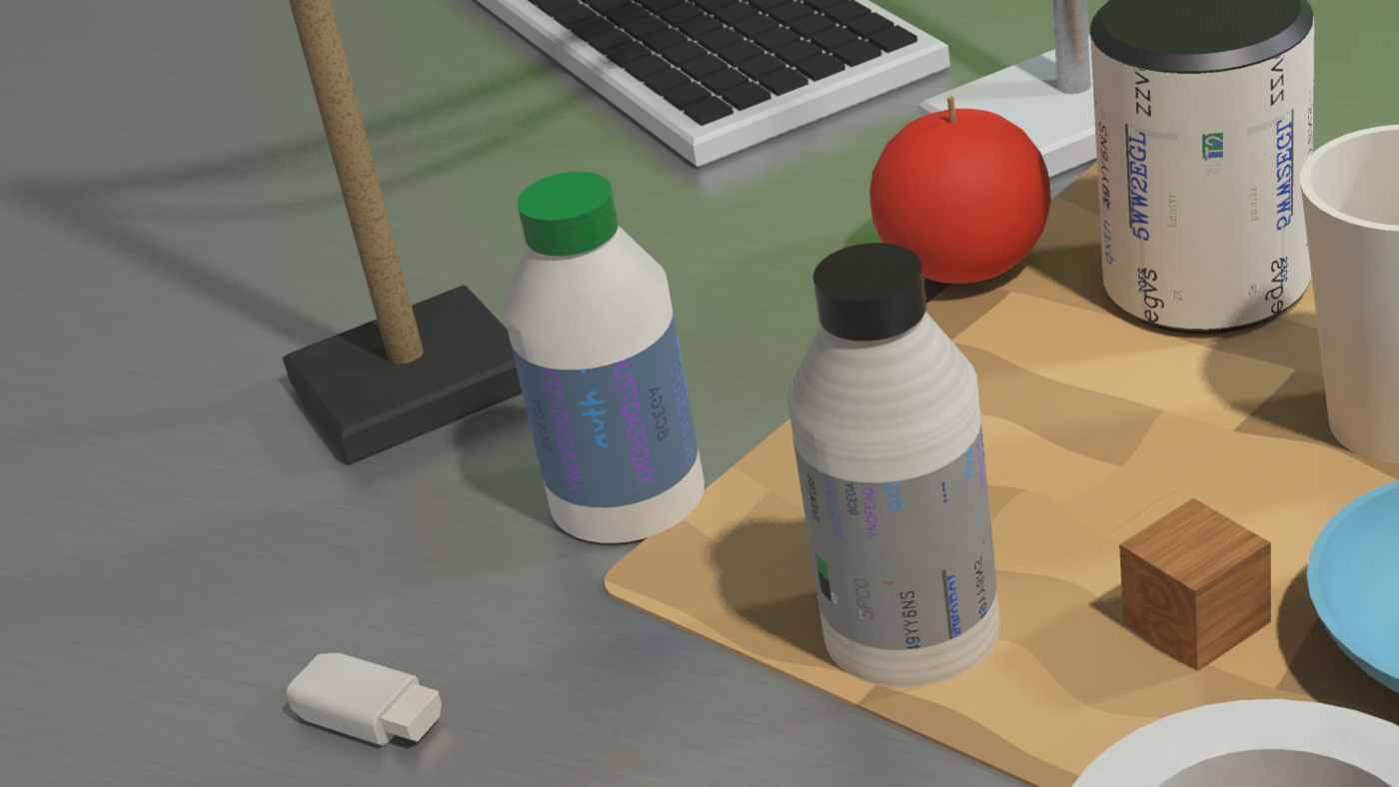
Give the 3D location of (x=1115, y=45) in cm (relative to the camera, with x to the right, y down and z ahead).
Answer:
(13.9, -11.6, 73.1)

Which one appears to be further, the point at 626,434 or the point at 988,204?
the point at 988,204

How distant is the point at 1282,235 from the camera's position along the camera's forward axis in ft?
2.48

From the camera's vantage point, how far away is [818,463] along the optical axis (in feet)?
2.01

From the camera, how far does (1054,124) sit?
0.89 m

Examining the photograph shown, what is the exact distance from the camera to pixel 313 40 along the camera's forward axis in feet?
2.42

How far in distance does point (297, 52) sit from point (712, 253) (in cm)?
32.5

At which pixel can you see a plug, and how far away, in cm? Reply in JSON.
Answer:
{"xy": [363, 699], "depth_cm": 66.3}

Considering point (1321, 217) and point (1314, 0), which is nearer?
point (1321, 217)

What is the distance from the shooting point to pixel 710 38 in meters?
1.00

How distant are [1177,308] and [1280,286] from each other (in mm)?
36

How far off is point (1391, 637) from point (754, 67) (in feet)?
1.44

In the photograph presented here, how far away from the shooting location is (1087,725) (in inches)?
24.58

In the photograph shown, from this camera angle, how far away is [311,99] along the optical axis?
3.446 ft

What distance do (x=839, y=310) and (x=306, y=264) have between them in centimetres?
38.6

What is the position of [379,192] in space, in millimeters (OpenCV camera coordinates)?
(-114, -72, 778)

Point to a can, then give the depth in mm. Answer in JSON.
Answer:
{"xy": [1203, 158], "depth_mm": 731}

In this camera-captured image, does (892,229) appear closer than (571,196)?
No

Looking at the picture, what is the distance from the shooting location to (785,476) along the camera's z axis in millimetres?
743
